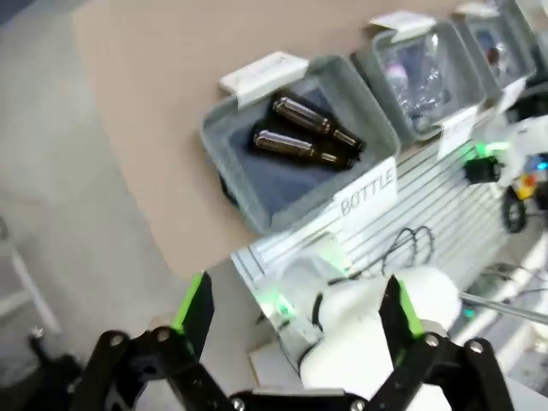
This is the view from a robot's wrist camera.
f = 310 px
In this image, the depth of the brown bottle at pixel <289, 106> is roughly 20 inches.
